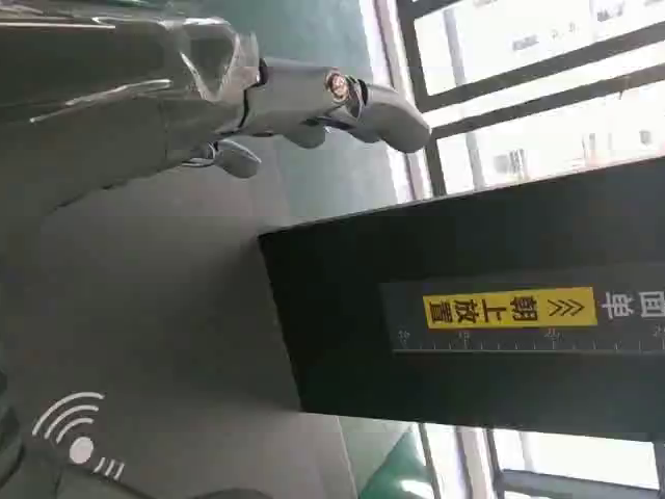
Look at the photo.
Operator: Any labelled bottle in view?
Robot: no
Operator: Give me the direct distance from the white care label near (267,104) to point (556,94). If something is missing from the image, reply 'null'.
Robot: null
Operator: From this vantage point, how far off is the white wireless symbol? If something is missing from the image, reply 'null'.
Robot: 16.3cm
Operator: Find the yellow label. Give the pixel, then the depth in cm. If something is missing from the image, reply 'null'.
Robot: (511,308), 20.2cm
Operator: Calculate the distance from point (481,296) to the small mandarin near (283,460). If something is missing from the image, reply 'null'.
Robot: null
